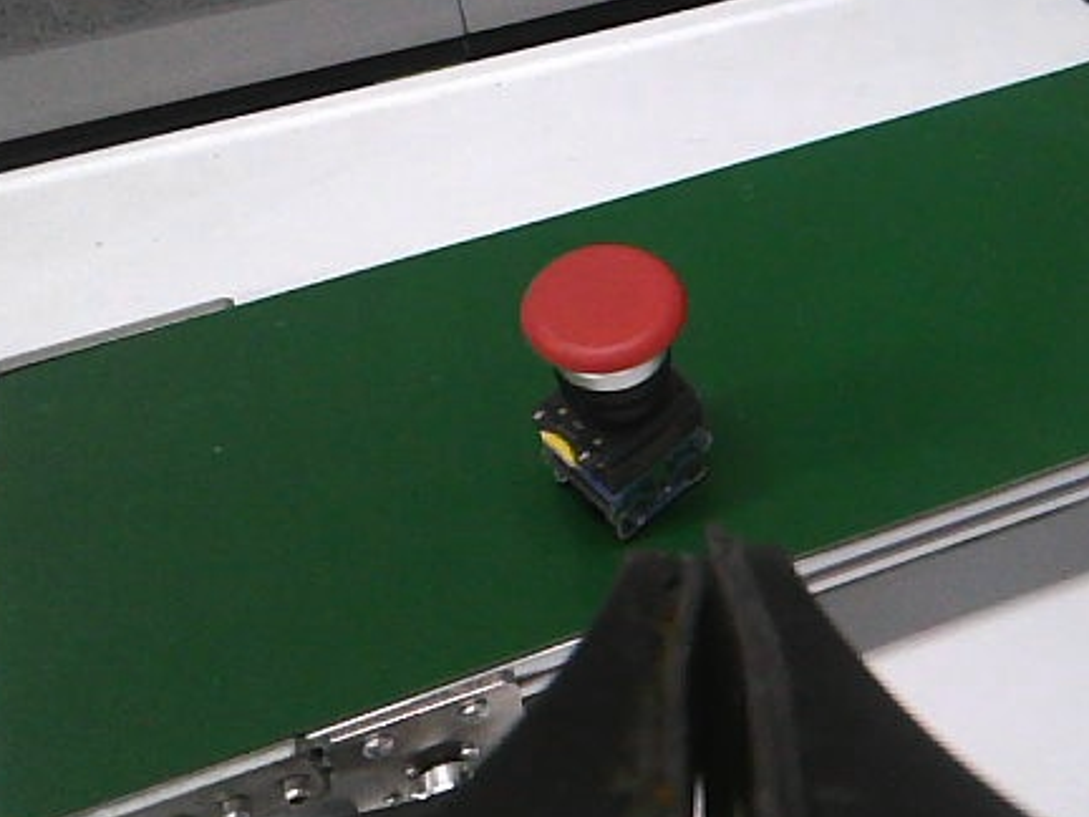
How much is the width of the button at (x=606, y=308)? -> 3.8cm
